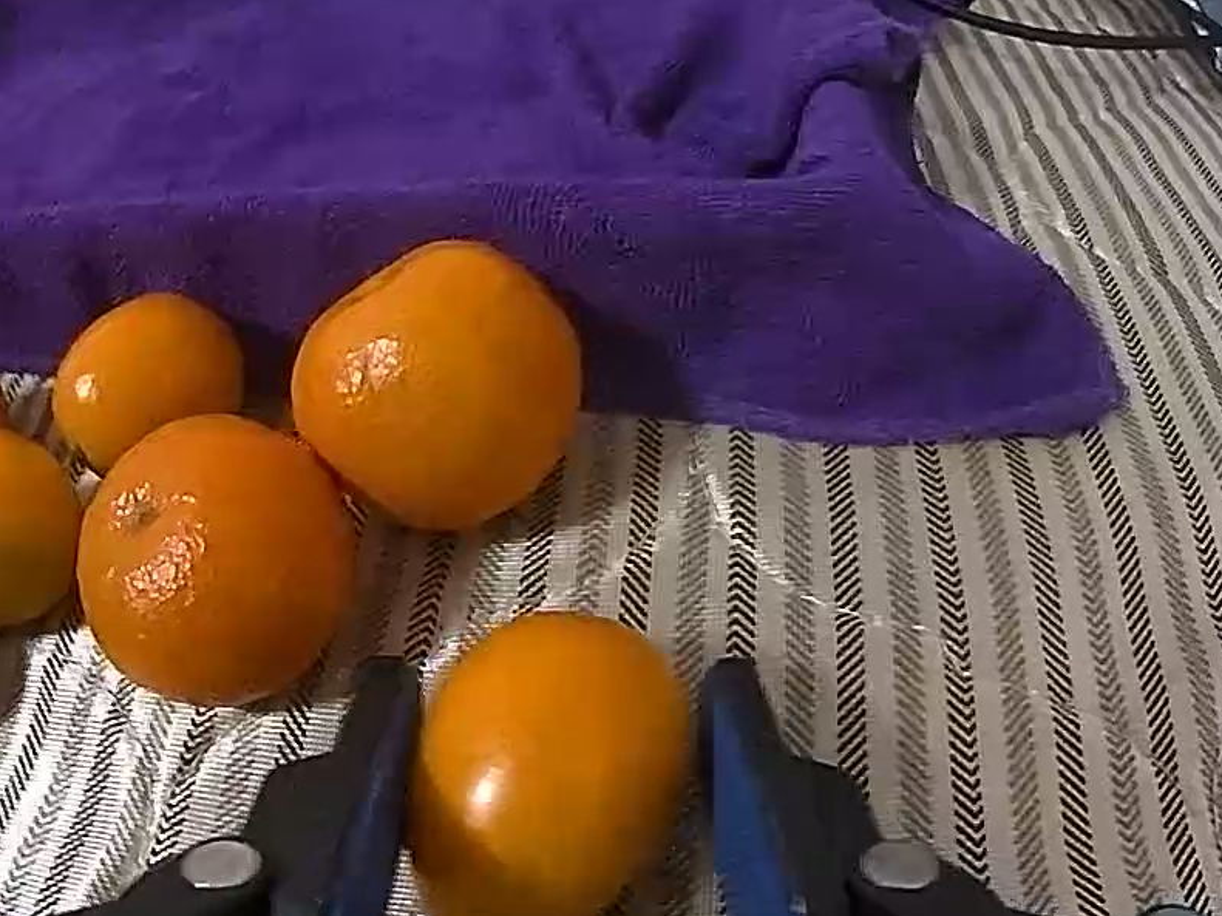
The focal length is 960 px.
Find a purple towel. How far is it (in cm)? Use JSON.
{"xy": [386, 121], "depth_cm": 23.2}
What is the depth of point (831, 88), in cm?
15.9
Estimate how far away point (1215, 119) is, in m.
0.214
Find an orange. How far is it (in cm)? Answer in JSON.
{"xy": [549, 774], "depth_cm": 9.6}
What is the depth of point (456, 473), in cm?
13.2
